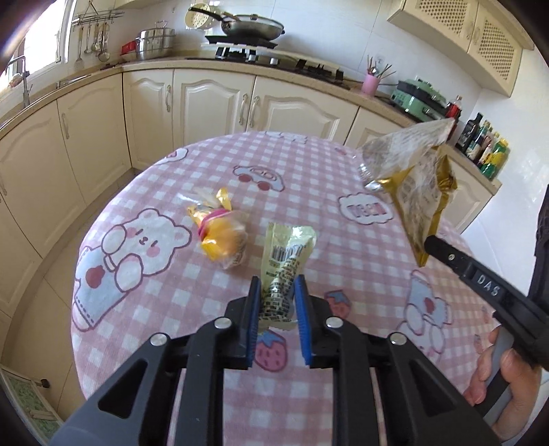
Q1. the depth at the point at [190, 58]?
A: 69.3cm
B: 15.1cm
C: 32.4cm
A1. A: 69.3cm

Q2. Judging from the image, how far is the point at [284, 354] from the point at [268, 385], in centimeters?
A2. 2.6cm

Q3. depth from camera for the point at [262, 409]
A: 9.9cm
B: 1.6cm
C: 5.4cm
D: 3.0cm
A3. A: 9.9cm

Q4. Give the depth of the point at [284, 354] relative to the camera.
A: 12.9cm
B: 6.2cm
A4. A: 12.9cm

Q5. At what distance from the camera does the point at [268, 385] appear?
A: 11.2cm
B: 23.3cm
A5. A: 11.2cm

